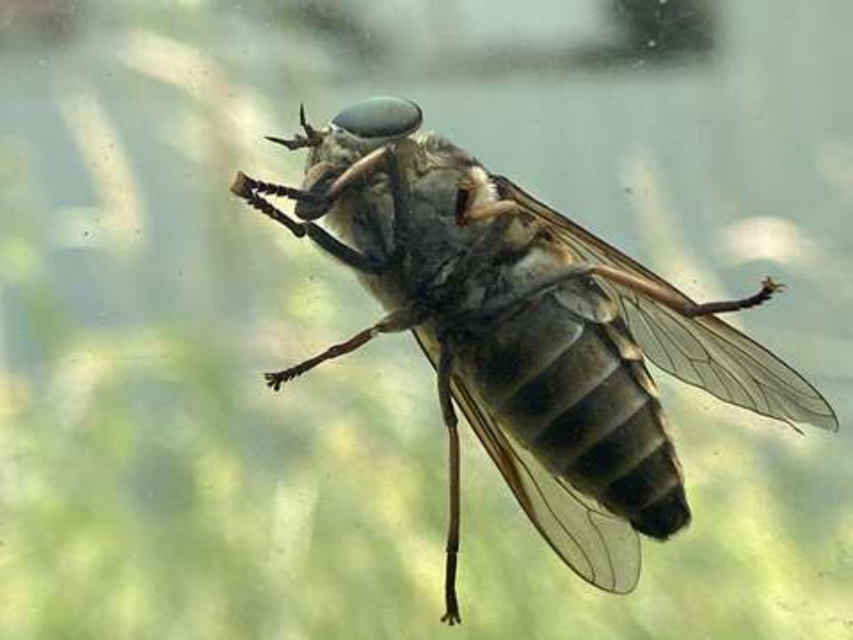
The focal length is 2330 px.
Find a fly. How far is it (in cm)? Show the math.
Position in the image: (525, 333)
Endpoints: (301, 120), (685, 498)
Apparent size = sqrt((685 - 301)^2 + (498 - 120)^2) = 539 px
True size ≈ 2.2 cm
Distance = focal length * true size / apparent size = 2330 * 2.2 / 539 = 9.5 cm
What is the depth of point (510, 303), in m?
0.095
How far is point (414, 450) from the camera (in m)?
0.125
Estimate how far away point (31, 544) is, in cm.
12.1
